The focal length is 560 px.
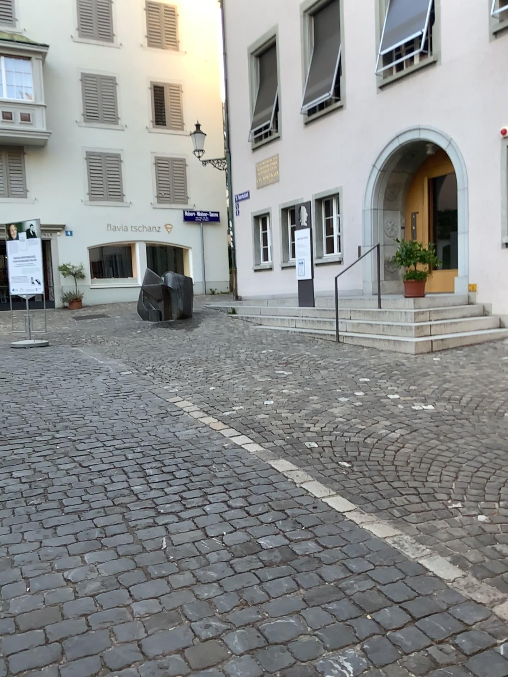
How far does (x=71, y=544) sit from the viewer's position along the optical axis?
272 centimetres

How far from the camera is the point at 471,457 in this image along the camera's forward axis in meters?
3.88

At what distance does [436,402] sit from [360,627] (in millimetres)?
3099

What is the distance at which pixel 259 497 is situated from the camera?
3.31 m

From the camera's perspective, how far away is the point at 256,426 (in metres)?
4.64

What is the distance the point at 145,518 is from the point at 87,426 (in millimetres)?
1969

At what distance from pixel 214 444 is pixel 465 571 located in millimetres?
2205

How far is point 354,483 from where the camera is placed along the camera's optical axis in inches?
139

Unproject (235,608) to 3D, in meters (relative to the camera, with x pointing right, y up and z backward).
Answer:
(-0.07, -1.10, -2.23)

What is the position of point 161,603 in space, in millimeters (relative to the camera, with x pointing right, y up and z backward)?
(-369, -1097, -2266)

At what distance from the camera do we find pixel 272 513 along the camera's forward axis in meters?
3.10

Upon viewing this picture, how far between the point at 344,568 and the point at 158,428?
98.4 inches

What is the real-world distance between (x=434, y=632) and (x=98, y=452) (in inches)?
107

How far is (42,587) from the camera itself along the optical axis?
2371 mm

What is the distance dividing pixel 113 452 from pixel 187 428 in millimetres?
760

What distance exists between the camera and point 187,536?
9.23 feet

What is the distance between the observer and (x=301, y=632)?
207 centimetres

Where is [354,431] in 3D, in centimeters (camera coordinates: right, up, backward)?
(80, -79, -444)
